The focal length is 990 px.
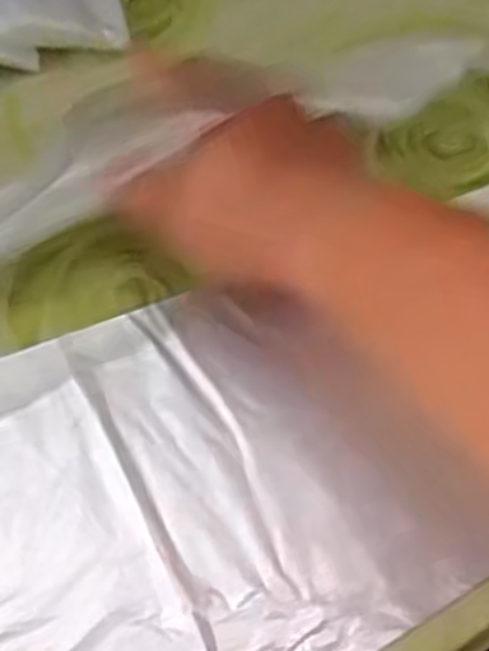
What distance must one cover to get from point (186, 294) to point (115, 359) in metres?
0.049

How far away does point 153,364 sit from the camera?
1.515 ft

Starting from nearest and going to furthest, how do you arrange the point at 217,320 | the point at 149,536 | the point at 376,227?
the point at 376,227 < the point at 149,536 < the point at 217,320

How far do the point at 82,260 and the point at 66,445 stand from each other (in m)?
0.102

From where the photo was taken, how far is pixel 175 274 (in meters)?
0.490

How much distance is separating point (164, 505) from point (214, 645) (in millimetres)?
66

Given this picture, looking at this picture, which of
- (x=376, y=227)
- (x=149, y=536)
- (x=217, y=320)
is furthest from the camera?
(x=217, y=320)

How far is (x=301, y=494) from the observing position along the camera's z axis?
1.412 feet

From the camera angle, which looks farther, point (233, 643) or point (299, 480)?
point (299, 480)

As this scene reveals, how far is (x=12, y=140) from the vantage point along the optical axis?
0.540m

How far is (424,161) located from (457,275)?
20.5cm

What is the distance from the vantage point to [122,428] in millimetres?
444

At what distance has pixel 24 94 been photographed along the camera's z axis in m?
0.552

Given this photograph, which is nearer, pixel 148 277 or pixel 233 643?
pixel 233 643

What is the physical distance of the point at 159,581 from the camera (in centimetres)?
40.4

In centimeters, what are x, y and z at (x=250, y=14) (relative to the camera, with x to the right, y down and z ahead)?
(0.2, -17.3, 59.6)

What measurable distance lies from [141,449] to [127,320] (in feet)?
0.225

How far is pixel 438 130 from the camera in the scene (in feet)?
1.796

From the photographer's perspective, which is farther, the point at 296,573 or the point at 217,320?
the point at 217,320

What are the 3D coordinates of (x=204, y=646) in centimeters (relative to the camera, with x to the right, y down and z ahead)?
(-1.6, 13.0, 38.9)

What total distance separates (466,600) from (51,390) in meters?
0.205

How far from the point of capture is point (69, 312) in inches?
18.96

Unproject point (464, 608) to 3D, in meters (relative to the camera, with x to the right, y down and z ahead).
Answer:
(0.090, 0.116, 0.400)
